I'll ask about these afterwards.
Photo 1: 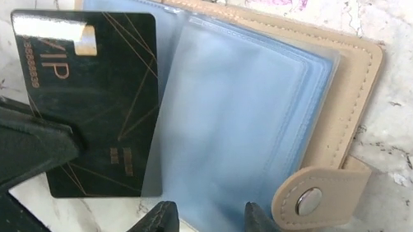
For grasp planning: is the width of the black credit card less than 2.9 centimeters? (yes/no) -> no
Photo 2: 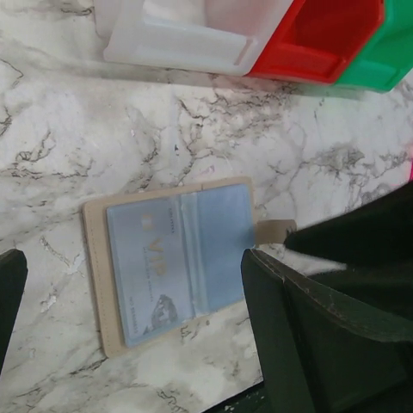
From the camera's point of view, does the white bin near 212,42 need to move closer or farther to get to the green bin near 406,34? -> farther
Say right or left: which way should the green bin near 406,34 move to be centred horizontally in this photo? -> left
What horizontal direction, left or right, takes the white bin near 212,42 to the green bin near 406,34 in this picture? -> right
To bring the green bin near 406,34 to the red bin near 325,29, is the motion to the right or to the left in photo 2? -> left
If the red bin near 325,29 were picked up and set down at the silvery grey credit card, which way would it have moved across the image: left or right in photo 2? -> left
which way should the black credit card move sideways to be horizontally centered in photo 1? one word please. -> right
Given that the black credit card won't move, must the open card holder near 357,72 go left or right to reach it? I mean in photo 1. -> left
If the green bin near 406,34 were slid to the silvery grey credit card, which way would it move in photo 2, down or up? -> down
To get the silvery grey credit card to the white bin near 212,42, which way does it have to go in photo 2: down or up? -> up
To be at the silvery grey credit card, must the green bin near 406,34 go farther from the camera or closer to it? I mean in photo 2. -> closer
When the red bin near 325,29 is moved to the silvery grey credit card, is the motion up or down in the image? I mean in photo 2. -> down
